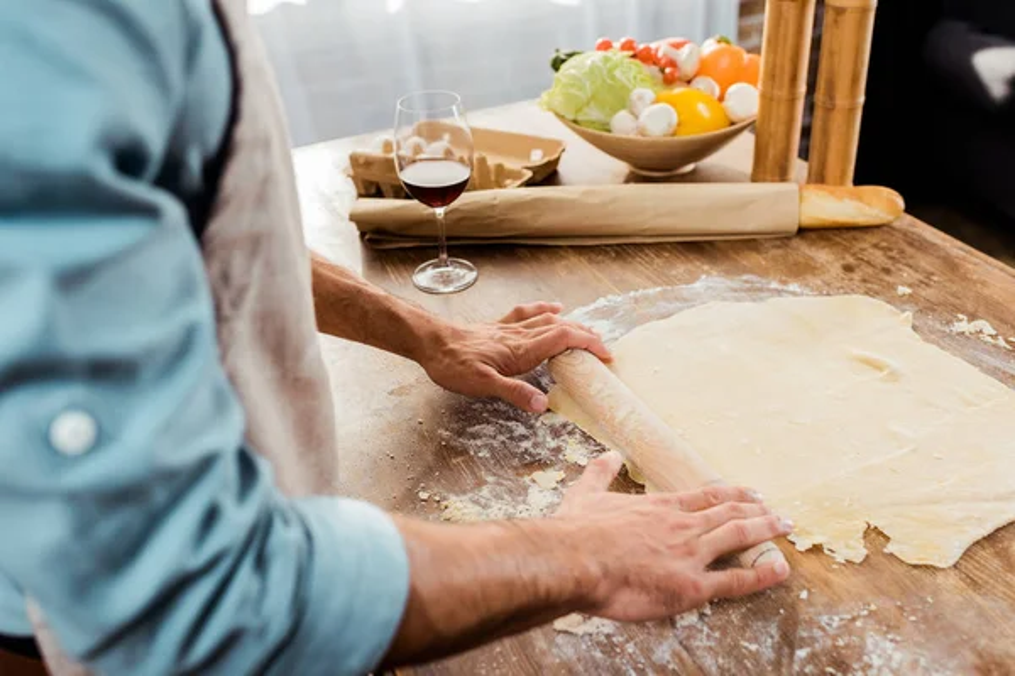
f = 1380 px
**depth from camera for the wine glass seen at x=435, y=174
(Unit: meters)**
1.51

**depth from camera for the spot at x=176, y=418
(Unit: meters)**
0.92

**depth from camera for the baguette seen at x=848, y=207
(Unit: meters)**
1.62

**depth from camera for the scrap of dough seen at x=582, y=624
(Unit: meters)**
1.16

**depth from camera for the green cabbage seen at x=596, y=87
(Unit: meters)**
1.72

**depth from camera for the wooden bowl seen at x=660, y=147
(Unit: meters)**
1.68

